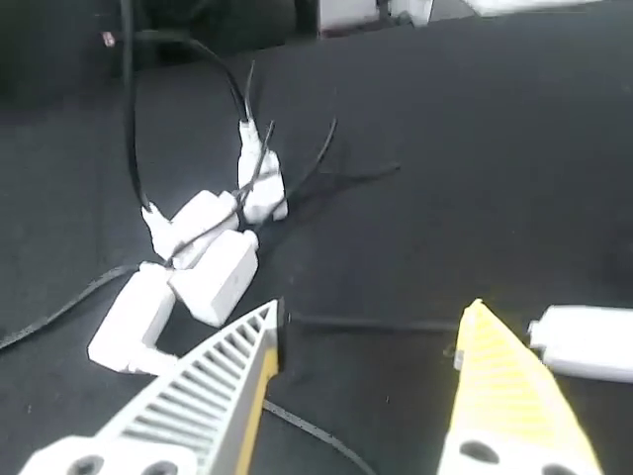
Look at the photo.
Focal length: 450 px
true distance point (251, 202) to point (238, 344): 0.19m.
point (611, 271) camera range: 0.27m.
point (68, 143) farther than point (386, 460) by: 0.14m.
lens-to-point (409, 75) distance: 0.40m.
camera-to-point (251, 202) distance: 0.29m.
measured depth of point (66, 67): 0.42m.
